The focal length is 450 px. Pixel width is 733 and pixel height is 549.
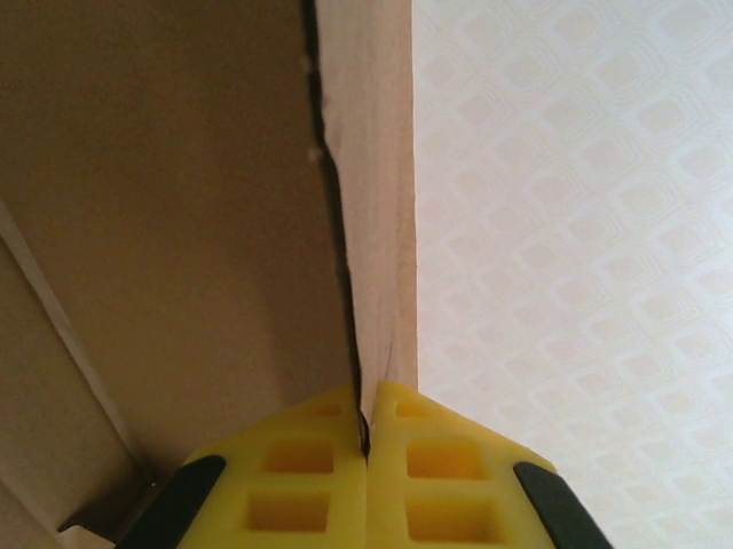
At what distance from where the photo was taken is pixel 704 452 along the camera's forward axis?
427mm

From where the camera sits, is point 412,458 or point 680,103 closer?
point 412,458

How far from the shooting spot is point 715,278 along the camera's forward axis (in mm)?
368

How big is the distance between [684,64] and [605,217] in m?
0.12

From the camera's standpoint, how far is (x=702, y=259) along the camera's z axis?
1.200ft

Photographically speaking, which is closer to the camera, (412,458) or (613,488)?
(412,458)

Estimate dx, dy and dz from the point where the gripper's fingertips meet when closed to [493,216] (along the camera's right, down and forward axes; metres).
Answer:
(0.119, -0.082, 0.326)

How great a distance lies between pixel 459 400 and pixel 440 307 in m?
0.12

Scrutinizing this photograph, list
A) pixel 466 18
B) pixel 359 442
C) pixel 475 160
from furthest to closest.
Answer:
pixel 475 160 > pixel 466 18 > pixel 359 442

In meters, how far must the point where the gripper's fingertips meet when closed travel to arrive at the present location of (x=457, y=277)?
0.38

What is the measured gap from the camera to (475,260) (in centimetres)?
44.5

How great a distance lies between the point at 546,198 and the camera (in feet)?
1.30

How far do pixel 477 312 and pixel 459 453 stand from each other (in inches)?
16.19

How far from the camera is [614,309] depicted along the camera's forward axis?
1.344ft

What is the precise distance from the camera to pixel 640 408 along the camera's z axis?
0.44m

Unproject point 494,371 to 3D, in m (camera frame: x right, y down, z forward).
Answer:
(0.140, 0.107, 0.486)

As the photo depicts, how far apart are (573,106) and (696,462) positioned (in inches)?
14.33

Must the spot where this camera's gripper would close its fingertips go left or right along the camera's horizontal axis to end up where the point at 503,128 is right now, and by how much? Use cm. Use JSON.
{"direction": "right", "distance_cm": 11.9}

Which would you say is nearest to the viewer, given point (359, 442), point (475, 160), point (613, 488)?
point (359, 442)

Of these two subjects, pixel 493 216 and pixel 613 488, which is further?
pixel 613 488

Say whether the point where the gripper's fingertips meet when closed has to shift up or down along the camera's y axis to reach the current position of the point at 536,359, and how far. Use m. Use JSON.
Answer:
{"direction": "down", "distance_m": 0.060}

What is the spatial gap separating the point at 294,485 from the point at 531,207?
39.1 cm

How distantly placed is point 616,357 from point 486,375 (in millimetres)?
130

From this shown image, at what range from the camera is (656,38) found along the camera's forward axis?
0.32 meters

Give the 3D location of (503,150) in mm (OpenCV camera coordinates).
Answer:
(122, -108, 395)

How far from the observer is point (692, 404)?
1.360ft

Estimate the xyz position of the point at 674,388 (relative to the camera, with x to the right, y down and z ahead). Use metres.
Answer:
(0.290, 0.109, 0.416)
